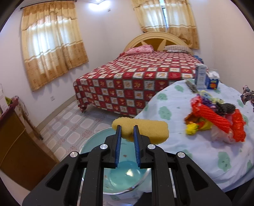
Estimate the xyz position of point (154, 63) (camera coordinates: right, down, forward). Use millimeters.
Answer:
(300, -436, 961)

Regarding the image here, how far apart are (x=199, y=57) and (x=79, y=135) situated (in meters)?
3.030

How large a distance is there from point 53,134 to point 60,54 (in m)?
1.528

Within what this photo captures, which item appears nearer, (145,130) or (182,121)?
(145,130)

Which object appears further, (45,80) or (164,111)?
(45,80)

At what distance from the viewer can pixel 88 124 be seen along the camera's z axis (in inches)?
50.30

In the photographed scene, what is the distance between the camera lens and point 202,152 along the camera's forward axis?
164mm

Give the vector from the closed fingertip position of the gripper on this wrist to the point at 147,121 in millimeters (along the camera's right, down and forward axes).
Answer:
(28, -11, 1)

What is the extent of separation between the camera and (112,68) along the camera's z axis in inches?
45.56

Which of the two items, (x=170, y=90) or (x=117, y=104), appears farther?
(x=117, y=104)

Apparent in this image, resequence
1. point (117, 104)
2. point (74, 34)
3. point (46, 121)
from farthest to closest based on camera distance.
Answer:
point (74, 34), point (46, 121), point (117, 104)

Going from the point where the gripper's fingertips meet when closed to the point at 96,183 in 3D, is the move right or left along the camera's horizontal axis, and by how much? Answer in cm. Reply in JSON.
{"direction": "left", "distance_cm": 1.7}

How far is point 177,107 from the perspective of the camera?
0.332 m

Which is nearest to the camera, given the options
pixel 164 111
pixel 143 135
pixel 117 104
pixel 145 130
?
pixel 143 135

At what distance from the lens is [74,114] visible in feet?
5.088

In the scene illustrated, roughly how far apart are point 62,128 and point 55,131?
0.176m

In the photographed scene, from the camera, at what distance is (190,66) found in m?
0.715

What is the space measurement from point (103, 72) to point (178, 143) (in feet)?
3.522

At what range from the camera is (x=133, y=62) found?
47.92 inches

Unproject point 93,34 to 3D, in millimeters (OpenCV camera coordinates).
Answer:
(-942, -1968, 2107)

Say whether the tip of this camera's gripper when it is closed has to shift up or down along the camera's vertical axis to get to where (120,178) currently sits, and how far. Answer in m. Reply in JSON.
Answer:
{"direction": "down", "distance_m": 0.305}

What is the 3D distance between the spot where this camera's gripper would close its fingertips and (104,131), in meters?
0.218

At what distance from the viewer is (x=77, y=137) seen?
110.1 centimetres

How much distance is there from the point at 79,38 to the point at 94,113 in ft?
6.091

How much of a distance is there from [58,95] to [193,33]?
3.402m

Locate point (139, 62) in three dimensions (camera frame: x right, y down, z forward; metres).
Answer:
(0.169, -0.567, 1.216)

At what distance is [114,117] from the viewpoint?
1.296m
